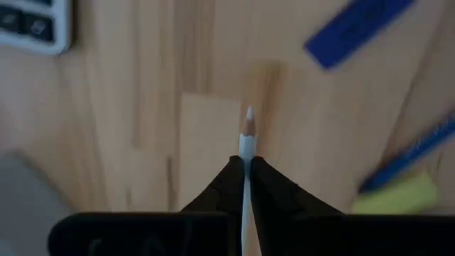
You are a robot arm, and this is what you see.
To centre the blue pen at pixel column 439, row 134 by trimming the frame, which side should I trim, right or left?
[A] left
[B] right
[A]

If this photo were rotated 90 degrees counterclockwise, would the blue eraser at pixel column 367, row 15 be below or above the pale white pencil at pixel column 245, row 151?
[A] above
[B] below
[A]

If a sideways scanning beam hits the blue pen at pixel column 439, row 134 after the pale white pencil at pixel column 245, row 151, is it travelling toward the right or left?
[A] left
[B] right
[B]

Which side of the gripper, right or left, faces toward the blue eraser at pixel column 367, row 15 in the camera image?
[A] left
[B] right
[B]

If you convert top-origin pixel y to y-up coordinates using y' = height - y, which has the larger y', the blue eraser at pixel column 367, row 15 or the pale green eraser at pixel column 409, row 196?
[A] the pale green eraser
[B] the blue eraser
[B]

